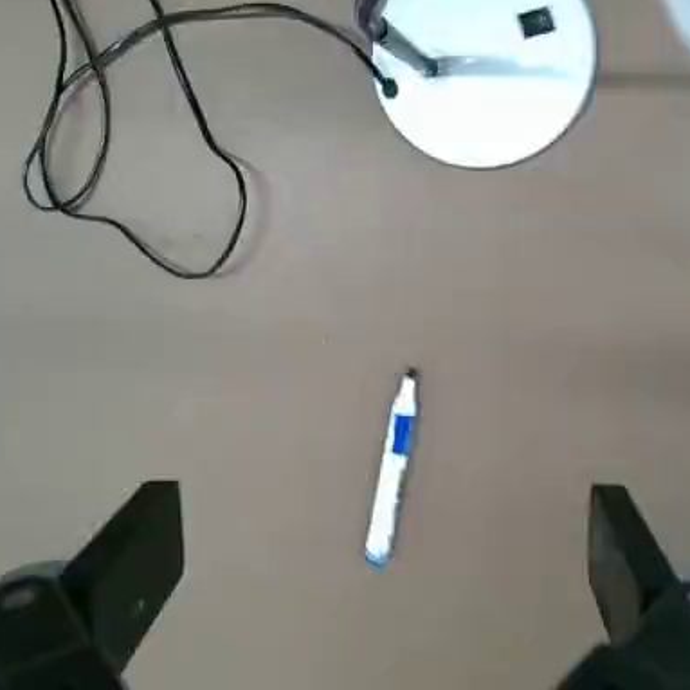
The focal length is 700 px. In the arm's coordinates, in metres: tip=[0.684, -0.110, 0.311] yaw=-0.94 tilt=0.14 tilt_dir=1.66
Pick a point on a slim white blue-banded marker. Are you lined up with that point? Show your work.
Slim white blue-banded marker: at (400, 424)
Going straight down, the gripper lands at: (478, 319)
Gap right in the image ≈ -0.050 m
Gap up in the image ≈ -0.068 m
Image right, in the arm's axes = (cos(yaw), sin(yaw)) = (cos(-0.94), sin(-0.94)) = (0.590, -0.808)
Image up, in the arm's axes = (-sin(yaw), cos(yaw)) = (0.808, 0.590)
Move = gap right × image right + gap up × image up = -0.050 × (0.590, -0.808) + (-0.068) × (0.808, 0.590) = (-0.084, 0.000) m
New position = tip + move = (0.684, -0.110) + (-0.084, 0.000) = (0.600, -0.110) m
Length of the move = √((-0.084)² + 0.000²) = 0.084 m
Lined up (within 0.02 m)? 0.084 ≥ 0.02, so no
